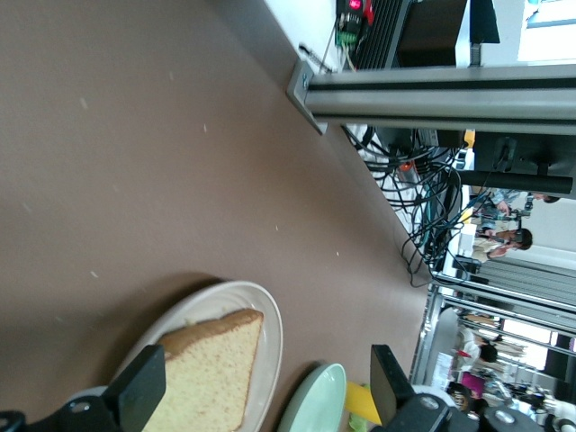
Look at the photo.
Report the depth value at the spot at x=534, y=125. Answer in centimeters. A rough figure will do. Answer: 27 cm
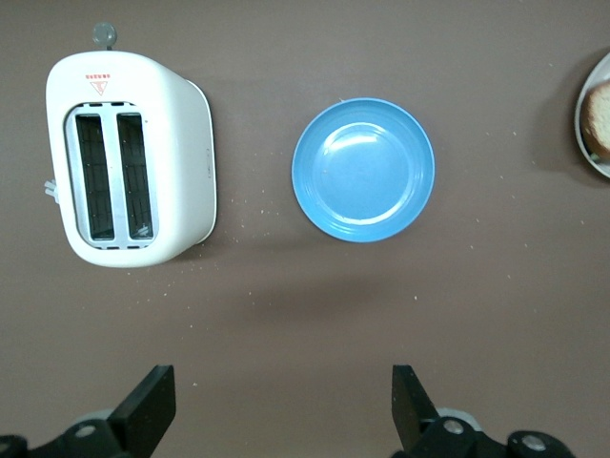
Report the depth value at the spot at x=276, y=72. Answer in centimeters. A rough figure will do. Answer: 51 cm
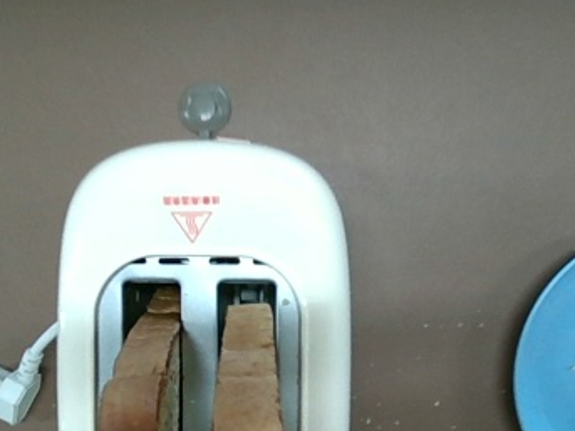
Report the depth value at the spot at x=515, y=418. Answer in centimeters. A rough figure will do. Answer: 43 cm
